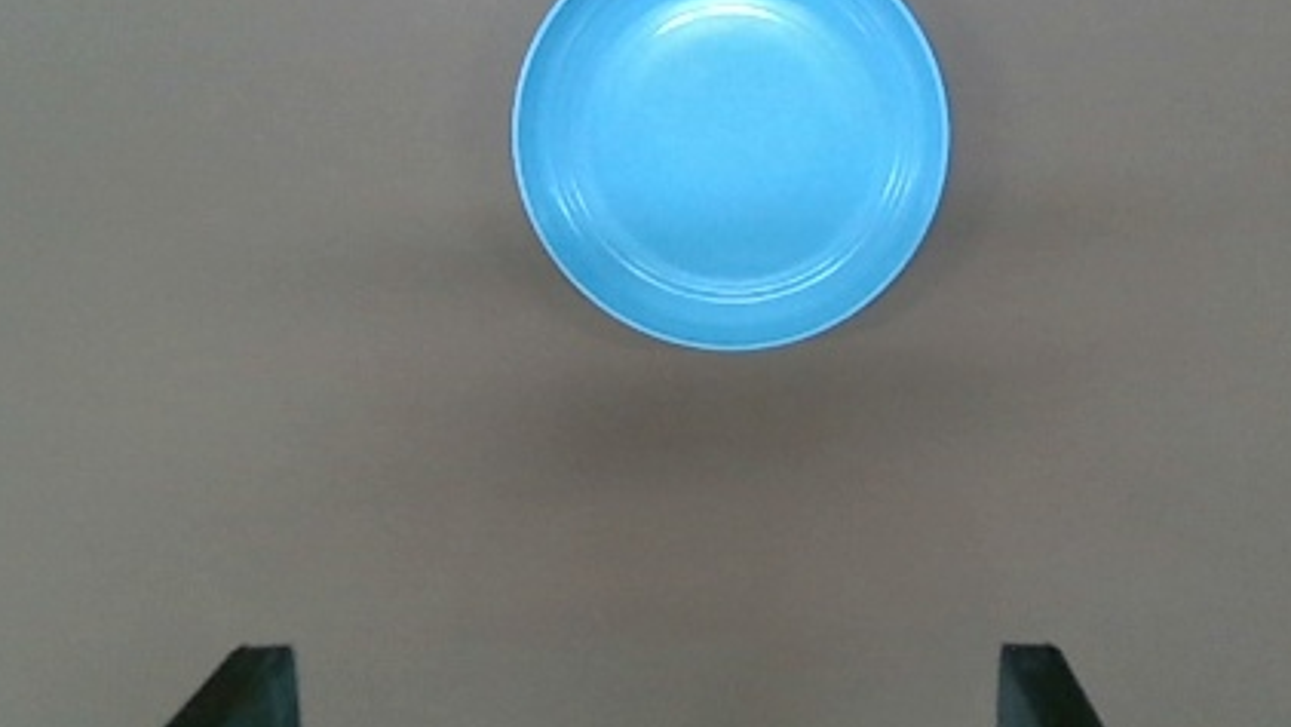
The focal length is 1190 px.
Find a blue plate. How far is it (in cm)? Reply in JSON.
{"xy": [728, 108], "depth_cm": 55.2}
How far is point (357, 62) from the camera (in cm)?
55.7
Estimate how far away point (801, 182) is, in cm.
55.7
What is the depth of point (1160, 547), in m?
0.601
